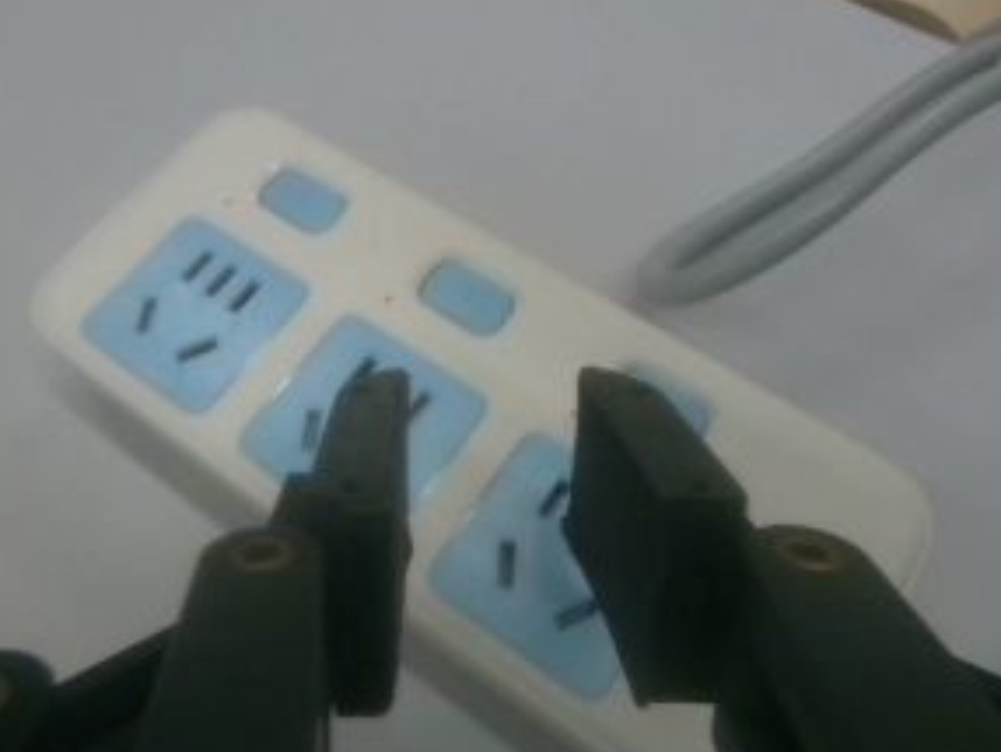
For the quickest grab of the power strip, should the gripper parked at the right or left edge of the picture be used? left
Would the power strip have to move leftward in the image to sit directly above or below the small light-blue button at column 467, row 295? no
